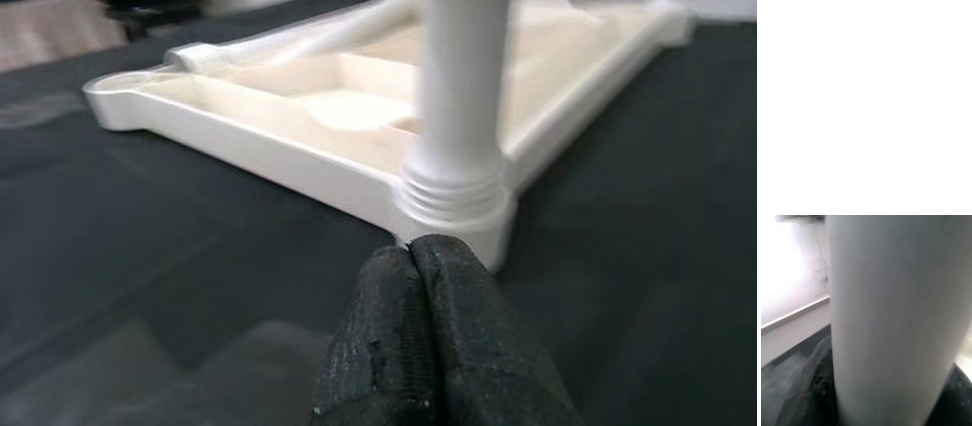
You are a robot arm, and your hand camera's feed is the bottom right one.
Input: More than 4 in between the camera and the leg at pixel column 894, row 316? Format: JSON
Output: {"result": false}
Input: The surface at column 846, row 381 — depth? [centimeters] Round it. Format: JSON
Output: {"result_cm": 6}
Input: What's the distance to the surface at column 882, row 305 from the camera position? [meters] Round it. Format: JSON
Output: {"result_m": 0.05}
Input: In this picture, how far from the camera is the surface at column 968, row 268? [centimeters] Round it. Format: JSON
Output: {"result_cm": 4}
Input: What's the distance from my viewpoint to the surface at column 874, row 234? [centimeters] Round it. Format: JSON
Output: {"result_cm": 4}
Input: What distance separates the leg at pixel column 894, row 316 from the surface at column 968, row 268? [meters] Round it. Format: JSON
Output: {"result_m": 0.02}
